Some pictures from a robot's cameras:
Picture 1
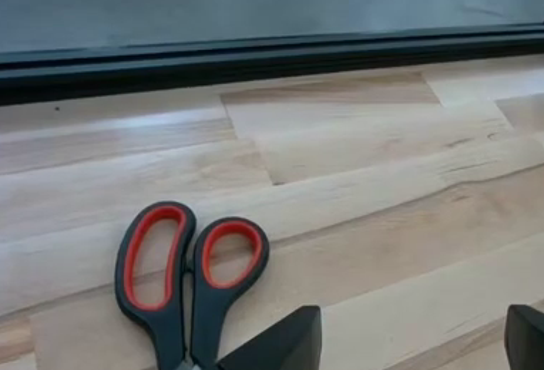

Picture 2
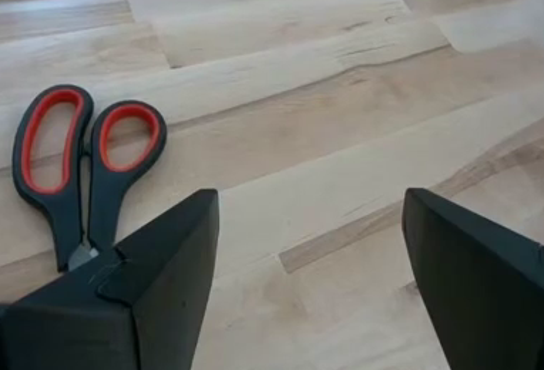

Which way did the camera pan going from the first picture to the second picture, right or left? right
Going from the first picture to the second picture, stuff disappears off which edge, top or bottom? top
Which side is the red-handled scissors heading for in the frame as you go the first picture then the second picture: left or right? left
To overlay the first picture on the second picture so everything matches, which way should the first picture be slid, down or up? up
